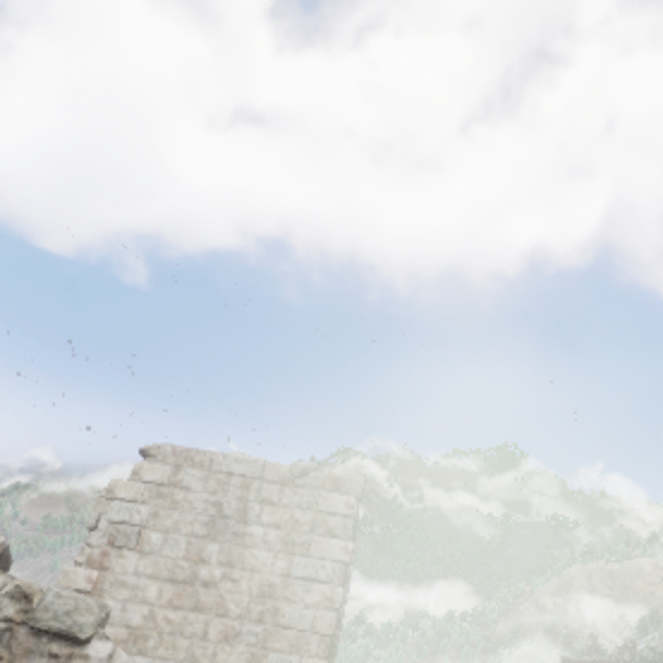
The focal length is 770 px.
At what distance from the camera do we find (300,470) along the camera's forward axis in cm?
1514

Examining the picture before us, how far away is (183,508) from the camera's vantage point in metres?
15.0

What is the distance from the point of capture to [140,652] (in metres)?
13.9

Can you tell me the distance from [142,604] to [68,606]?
202 inches

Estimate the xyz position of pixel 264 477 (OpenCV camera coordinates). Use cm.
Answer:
(-112, 287, 1522)

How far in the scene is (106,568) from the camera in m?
14.6

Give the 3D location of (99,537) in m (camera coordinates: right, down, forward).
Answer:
(-3.98, 3.78, 14.82)

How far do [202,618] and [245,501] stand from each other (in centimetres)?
215

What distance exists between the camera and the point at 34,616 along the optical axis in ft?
30.6

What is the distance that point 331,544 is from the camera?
47.7 ft

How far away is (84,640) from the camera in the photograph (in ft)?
30.4

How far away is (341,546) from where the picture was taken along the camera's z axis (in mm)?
14522

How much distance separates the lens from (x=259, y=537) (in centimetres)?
1471

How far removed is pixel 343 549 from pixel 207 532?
253 centimetres

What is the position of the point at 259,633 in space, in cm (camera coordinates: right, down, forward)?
(-111, 538, 1396)
